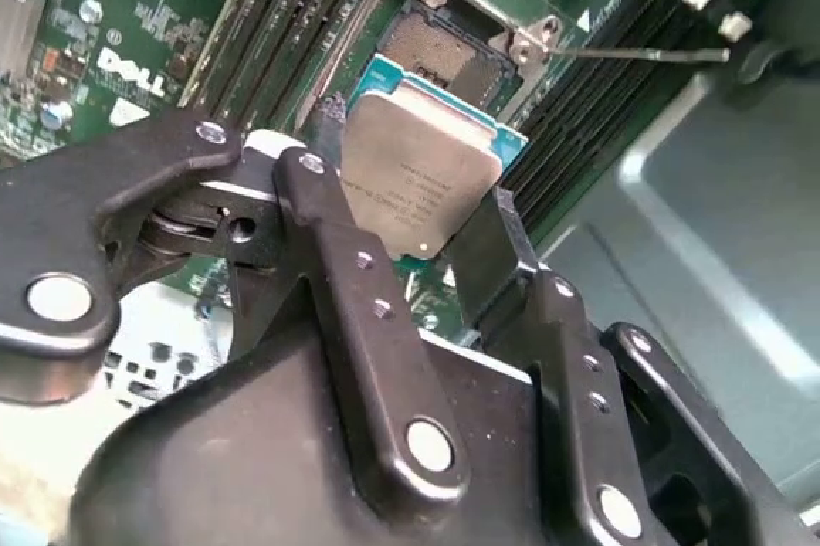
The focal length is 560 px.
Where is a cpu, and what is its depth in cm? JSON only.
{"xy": [422, 170], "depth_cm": 14.6}
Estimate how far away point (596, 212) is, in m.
0.244
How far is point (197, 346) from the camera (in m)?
0.313
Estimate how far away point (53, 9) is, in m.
0.202
